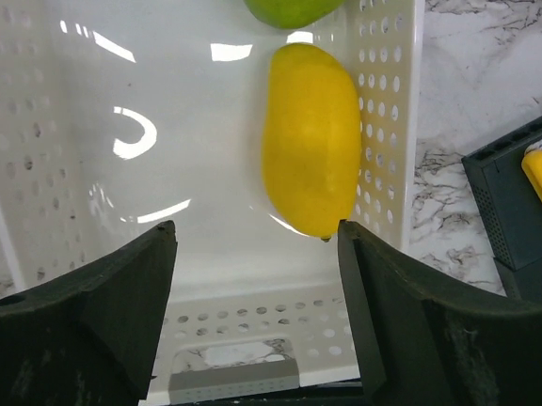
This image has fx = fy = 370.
Query: Would lifting the white basket at x=118, y=68 straight up in the picture leave it on the right side of the image?
Result: no
Query: If the white basket at x=118, y=68 must leave the photo by the nearest side, which way does it travel, left or right?
Result: left
